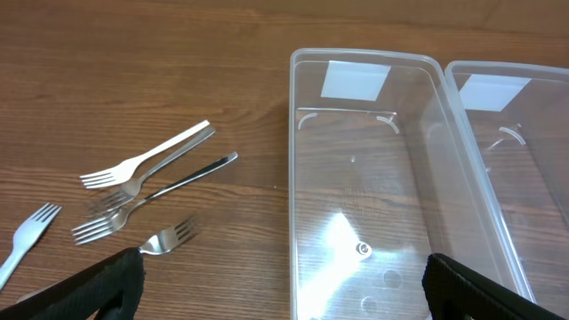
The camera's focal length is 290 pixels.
Suppose the metal fork at (108,225) and a cup placed at the exact middle of the image trade positions. Which way does the cup travel, right or left?
1: right
2: left
Answer: 2
Suppose a tracker confused the two and placed the metal handle at (206,170) at the white plastic fork at (30,230)'s location. In the image, is its error toward the right or left?
1: right
2: left
Answer: 2
If the image were spun a whole turn in its own plane, would the metal handle at (206,170) lie to the right or left of the white plastic fork at (30,230)?
1: left
2: right
Answer: 2
Reading the picture upward from its lower edge, which comes last, the metal handle at (206,170) or the metal fork at (108,225)?
1: the metal fork
2: the metal handle
Answer: 2
